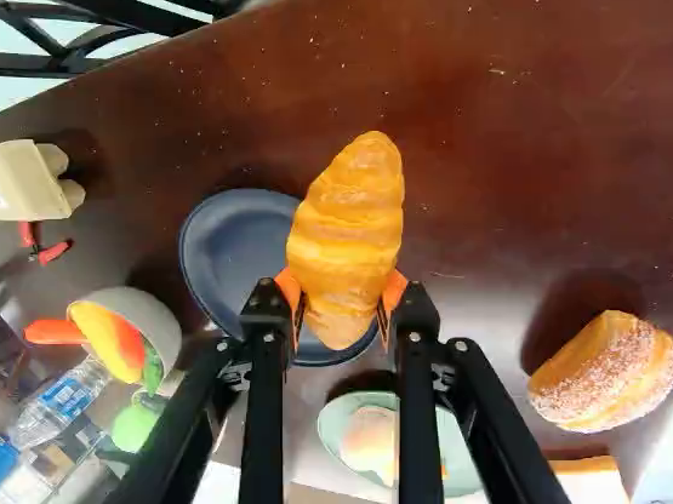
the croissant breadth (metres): 0.05
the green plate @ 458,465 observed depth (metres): 0.40
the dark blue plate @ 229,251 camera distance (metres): 0.34
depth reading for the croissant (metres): 0.14
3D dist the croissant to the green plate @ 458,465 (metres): 0.47
